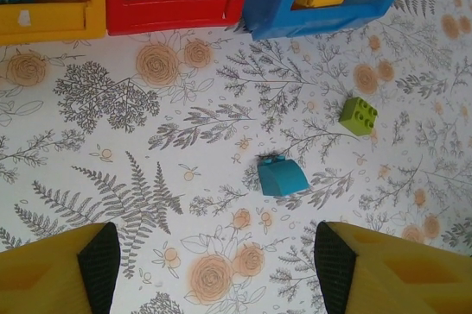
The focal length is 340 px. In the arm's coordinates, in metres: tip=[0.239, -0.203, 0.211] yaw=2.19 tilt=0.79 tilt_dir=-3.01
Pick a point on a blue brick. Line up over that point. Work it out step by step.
Blue brick: pixel (281, 176)
Spot straight below the gripper: (111, 209)
Gap right in the image ~ 0.144 m
Gap up in the image ~ 0.026 m
Image right, in the arm's axes = (cos(yaw), sin(yaw)) = (cos(2.19), sin(2.19)) = (-0.580, 0.814)
Image up, in the arm's axes = (-sin(yaw), cos(yaw)) = (-0.814, -0.580)
Move = gap right * image right + gap up * image up = 0.144 * (-0.580, 0.814) + 0.026 * (-0.814, -0.580) = (-0.105, 0.102) m
Target = tip + move = (0.239, -0.203) + (-0.105, 0.102) = (0.134, -0.101) m
Length of the move = sqrt((-0.105)**2 + 0.102**2) = 0.146 m
Lined up to begin with (within 0.02 m)? 0.146 >= 0.02, so no
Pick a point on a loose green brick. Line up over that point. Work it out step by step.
Loose green brick: pixel (359, 116)
Spot straight below the gripper: (111, 209)
Gap right in the image ~ 0.256 m
Gap up in the image ~ 0.092 m
Image right, in the arm's axes = (cos(yaw), sin(yaw)) = (cos(2.19), sin(2.19)) = (-0.580, 0.814)
Image up, in the arm's axes = (-sin(yaw), cos(yaw)) = (-0.814, -0.580)
Move = gap right * image right + gap up * image up = 0.256 * (-0.580, 0.814) + 0.092 * (-0.814, -0.580) = (-0.223, 0.155) m
Target = tip + move = (0.239, -0.203) + (-0.223, 0.155) = (0.016, -0.048) m
Length of the move = sqrt((-0.223)**2 + 0.155**2) = 0.272 m
Lined up to begin with (within 0.02 m)? 0.272 >= 0.02, so no
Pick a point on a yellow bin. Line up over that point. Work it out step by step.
Yellow bin: pixel (9, 24)
Spot straight below the gripper: (111, 209)
Gap right in the image ~ -0.081 m
Gap up in the image ~ 0.126 m
Image right, in the arm's axes = (cos(yaw), sin(yaw)) = (cos(2.19), sin(2.19)) = (-0.580, 0.814)
Image up, in the arm's axes = (-sin(yaw), cos(yaw)) = (-0.814, -0.580)
Move = gap right * image right + gap up * image up = -0.081 * (-0.580, 0.814) + 0.126 * (-0.814, -0.580) = (-0.056, -0.139) m
Target = tip + move = (0.239, -0.203) + (-0.056, -0.139) = (0.183, -0.342) m
Length of the move = sqrt((-0.056)**2 + (-0.139)**2) = 0.150 m
Lined up to begin with (within 0.02 m)? 0.150 >= 0.02, so no
